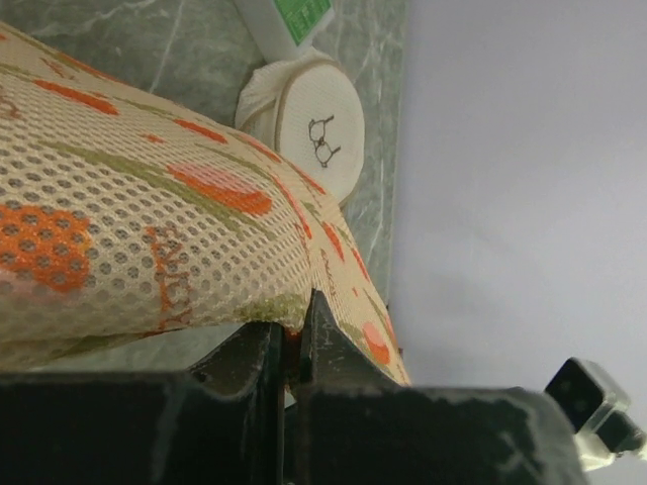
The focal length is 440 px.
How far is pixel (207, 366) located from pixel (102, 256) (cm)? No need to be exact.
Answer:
3 cm
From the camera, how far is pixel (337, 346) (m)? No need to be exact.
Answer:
0.09 m
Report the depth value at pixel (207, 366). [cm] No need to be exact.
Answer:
8 cm
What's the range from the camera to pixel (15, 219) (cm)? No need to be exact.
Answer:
7 cm
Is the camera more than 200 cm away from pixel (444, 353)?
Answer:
No
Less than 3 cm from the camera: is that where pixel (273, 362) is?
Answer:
No
